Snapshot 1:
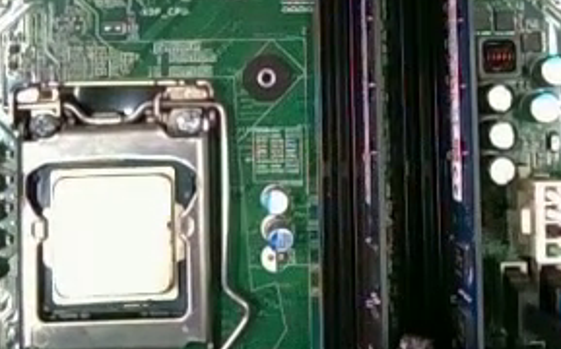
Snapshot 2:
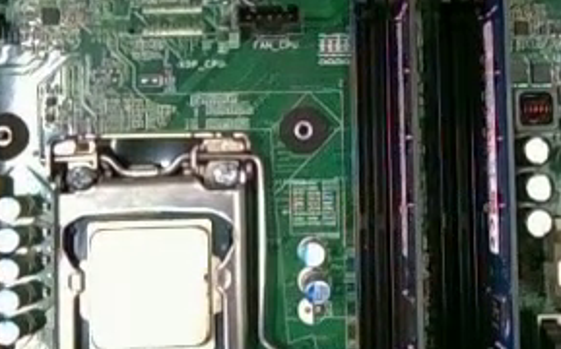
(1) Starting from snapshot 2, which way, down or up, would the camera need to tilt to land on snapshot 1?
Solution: down
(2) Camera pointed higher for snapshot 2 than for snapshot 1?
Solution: yes
